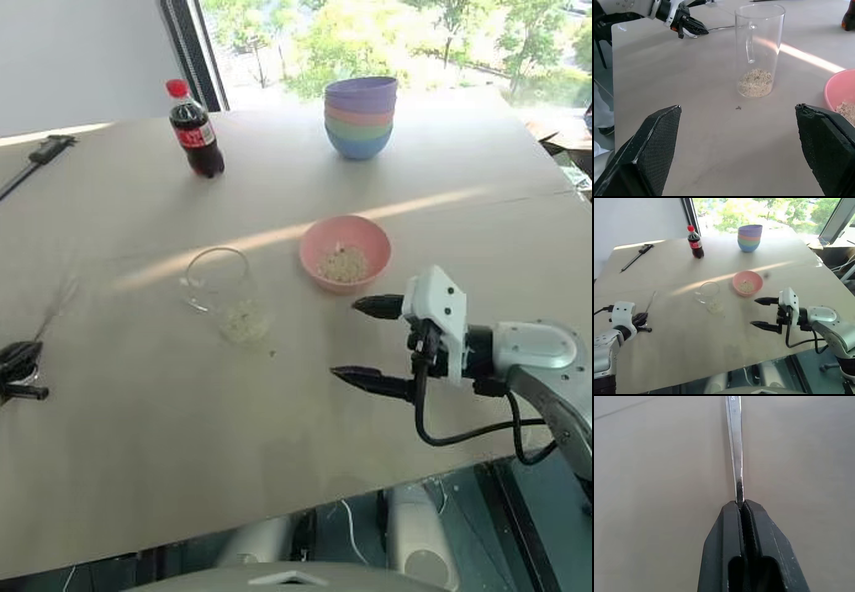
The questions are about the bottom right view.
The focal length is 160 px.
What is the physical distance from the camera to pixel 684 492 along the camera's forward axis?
0.11 m

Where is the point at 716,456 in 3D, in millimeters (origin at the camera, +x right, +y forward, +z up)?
(-6, 111, 27)

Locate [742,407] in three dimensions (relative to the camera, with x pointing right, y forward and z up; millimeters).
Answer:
(14, 122, 67)

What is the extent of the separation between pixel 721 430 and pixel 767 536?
8.4 centimetres

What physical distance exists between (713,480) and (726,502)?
0.02 m

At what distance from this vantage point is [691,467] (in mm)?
111

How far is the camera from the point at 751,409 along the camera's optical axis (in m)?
0.12

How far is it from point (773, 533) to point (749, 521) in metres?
0.01

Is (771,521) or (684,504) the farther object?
(684,504)

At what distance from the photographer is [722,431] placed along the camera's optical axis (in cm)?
11.6

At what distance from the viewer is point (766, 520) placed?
0.07 metres

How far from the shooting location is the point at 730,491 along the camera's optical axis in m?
0.10

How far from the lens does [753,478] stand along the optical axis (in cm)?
10.2

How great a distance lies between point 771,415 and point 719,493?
0.221 feet

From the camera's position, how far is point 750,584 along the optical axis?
65 millimetres

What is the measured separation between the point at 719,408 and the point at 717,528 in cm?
10.0

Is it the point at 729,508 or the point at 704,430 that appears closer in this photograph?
the point at 729,508

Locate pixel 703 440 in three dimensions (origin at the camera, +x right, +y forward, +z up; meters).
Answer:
(-0.016, 0.117, 0.040)

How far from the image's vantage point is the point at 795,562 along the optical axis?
0.184ft
